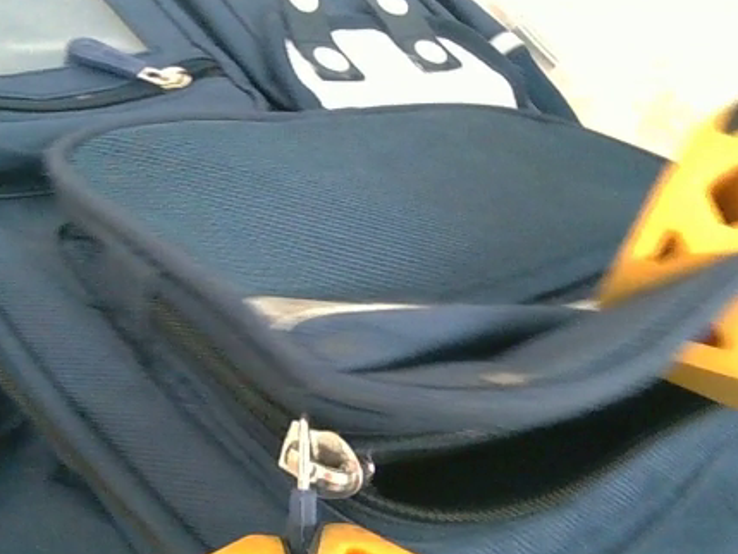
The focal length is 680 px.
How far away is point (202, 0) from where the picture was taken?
0.883ft

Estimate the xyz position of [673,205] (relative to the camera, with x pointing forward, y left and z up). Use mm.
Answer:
(124, -52, 12)

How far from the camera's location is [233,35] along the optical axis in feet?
0.869

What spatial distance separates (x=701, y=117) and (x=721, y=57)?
10.4cm

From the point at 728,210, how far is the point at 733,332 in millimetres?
24

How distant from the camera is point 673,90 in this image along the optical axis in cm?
58.5

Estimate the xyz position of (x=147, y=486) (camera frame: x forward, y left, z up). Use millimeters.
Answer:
(127, 44, -41)

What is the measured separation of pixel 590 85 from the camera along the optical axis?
0.538 meters

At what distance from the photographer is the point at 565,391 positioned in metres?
0.097

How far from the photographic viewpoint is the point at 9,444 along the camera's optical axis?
0.202m

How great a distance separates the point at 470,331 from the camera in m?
0.123

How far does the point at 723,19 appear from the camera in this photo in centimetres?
68.8

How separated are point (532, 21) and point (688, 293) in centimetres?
48.5

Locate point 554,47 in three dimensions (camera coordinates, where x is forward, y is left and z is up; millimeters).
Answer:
(545, -140, 174)

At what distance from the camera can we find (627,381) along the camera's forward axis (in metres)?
0.102
